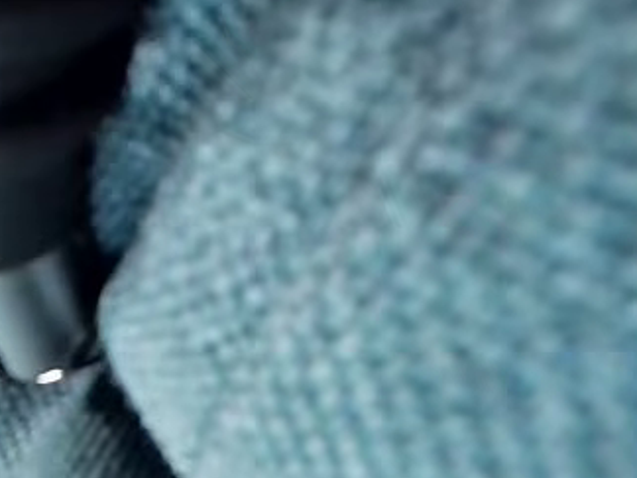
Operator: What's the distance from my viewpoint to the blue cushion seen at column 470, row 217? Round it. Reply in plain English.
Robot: Looking through the camera, the blue cushion seen at column 470, row 217 is about 2 inches away.
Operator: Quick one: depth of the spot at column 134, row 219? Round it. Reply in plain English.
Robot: The scene depth at the spot at column 134, row 219 is 3 inches.
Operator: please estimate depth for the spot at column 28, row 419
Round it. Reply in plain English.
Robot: Relative to the camera, the spot at column 28, row 419 sits at a depth of 3 inches.
